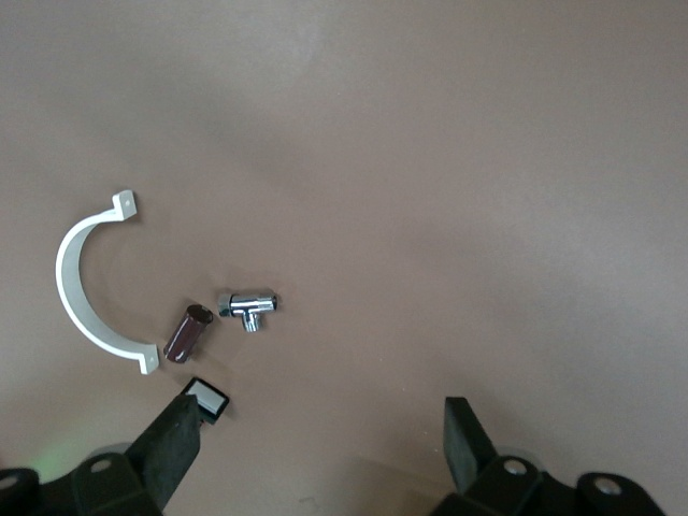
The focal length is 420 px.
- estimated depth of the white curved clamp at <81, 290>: 46.4 centimetres
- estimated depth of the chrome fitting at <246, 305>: 42.6 centimetres
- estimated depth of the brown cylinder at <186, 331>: 43.5 centimetres
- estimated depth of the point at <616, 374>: 41.6 centimetres
